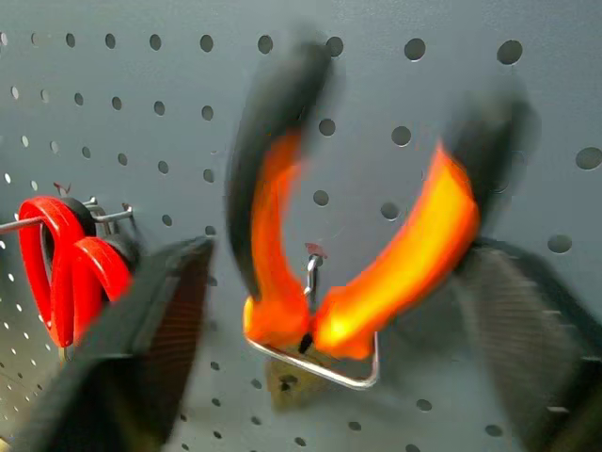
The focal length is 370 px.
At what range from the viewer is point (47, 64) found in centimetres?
17.3

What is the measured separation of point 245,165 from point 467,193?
0.157 feet

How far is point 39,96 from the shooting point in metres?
0.183

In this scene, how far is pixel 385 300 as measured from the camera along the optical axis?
94mm

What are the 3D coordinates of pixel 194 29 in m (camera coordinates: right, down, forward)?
(-0.037, -0.072, 0.136)

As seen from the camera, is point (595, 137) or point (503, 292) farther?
point (595, 137)

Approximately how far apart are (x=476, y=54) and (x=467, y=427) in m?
0.131

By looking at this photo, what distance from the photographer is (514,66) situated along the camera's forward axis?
0.328ft

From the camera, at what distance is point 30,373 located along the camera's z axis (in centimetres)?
28.7

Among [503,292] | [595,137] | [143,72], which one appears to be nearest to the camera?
[503,292]

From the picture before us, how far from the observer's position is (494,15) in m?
0.099

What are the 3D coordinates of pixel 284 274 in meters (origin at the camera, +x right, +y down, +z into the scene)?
(-0.003, 0.012, 0.093)

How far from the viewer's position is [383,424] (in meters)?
0.155

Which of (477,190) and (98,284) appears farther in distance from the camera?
(98,284)

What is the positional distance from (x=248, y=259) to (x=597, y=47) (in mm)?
102

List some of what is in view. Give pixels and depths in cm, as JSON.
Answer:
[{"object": "pliers", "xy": [273, 236], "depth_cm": 8.5}]

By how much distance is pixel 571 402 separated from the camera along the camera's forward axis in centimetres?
6.0

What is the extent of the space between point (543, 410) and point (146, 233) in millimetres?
165
